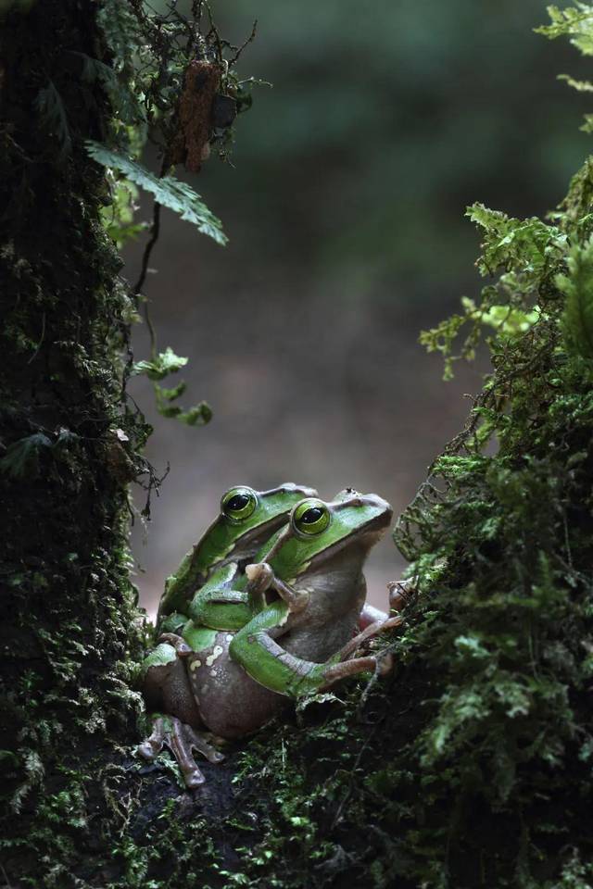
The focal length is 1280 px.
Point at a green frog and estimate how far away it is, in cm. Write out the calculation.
Pixel: (281, 611)
Opposite edges: (153, 758), (386, 503)
Size in the image = √((386 - 153)² + (758 - 503)²) = 345 px
Actual size ≈ 7.9 cm
Depth = focal length · actual size / size in the image = 1280 · 7.9 / 345 = 29.3 cm
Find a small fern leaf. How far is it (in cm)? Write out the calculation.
Pixel: (162, 191)
Opposite edges: (86, 143), (227, 239)
Size in the image = √((227 - 86)² + (239 - 143)²) = 171 px
Actual size ≈ 3.6 cm
Depth = focal length · actual size / size in the image = 1280 · 3.6 / 171 = 26.9 cm
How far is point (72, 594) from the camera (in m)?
0.27
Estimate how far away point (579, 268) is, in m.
0.26
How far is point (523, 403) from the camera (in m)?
0.29
